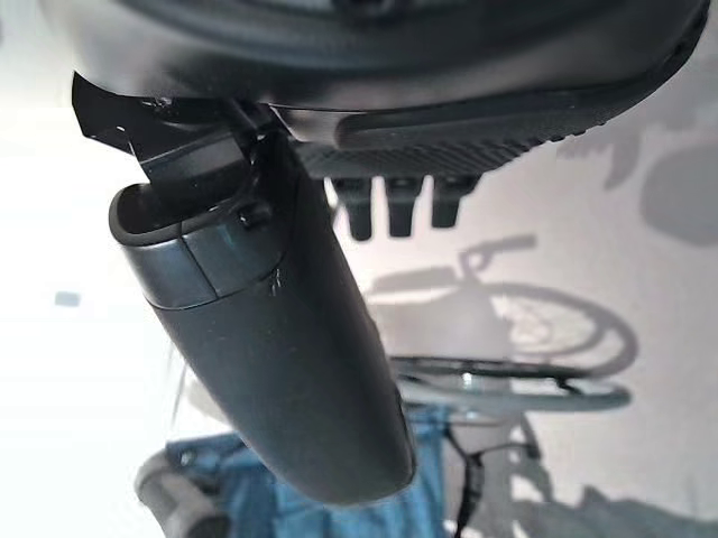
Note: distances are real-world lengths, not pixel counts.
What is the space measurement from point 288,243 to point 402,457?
0.076 meters

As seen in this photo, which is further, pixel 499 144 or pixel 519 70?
pixel 499 144

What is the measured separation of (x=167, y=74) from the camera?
0.050 metres

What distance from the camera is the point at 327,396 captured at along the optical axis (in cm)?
8.4

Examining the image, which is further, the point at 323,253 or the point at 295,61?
the point at 323,253

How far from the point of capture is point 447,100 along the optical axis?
5.6 cm

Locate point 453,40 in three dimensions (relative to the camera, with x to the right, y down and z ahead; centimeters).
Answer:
(1.3, -3.3, 4.7)

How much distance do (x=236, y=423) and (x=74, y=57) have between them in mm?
77

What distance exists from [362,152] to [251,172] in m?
0.030

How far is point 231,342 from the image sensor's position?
7.1 centimetres

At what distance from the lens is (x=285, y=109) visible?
0.058 m

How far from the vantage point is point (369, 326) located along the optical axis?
91 mm

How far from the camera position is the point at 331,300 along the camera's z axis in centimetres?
7.8

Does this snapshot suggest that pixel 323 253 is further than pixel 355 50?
Yes

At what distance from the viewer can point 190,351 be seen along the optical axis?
73 mm

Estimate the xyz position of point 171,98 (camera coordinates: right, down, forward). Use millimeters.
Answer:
(-30, -30, 55)

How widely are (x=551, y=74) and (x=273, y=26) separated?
42 mm

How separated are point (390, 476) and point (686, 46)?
120mm

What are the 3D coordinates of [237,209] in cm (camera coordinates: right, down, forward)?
(-2.2, -1.3, 6.1)

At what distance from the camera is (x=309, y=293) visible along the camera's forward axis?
0.240 feet
